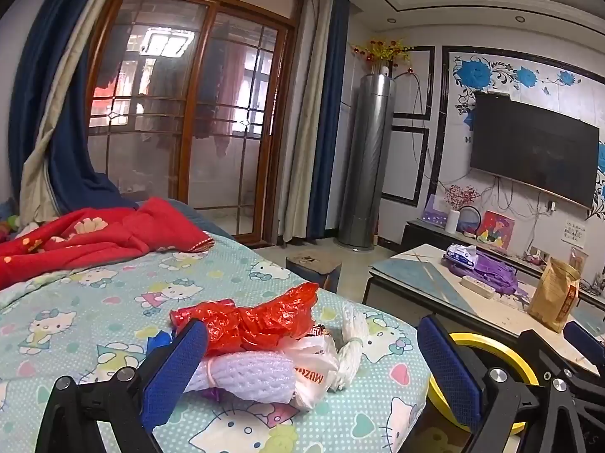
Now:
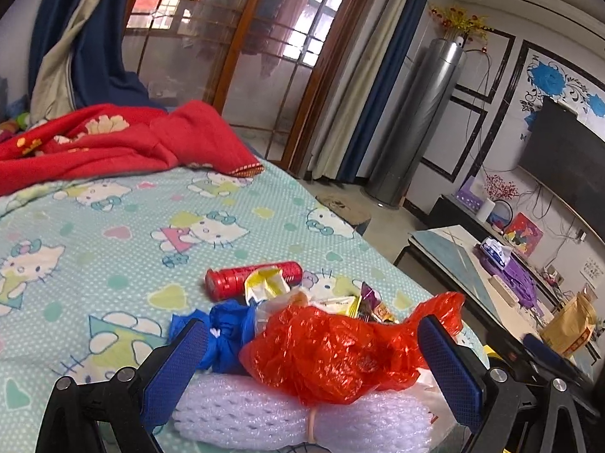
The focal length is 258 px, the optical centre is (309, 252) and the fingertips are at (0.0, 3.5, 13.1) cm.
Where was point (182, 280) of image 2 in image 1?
[156, 322]
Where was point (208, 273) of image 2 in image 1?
[170, 313]
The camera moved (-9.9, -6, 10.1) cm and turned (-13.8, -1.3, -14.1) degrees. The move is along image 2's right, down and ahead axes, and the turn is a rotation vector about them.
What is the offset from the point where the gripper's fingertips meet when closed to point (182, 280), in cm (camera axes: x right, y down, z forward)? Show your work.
Same point in image 1: (156, 322)
Lens distortion: too large to triangulate
Depth by eye ~ 23.5 cm
Right of the camera ~ -12.7 cm
Down from the camera ~ 2.8 cm
From the fingertips = (right, down, depth) - fingertips = (-12.7, 2.8, 23.5) - (0.0, 3.5, 13.1) = (-12.7, -0.7, 10.4) cm
Would the fingertips close on that exact spot? no
